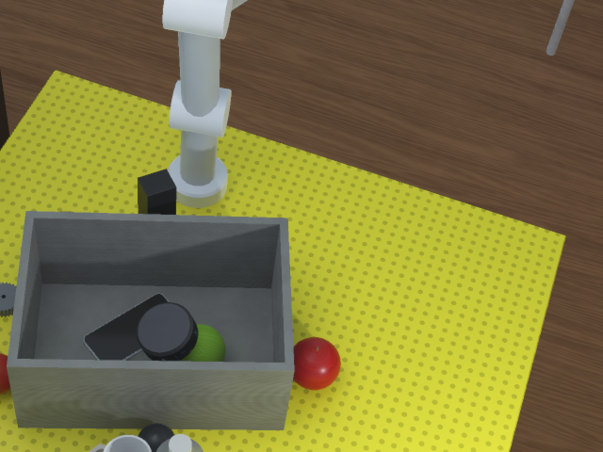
Operator: Am I right that the can at x=167, y=332 is wider than 5.2 cm? Answer in JSON.
Robot: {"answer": true}
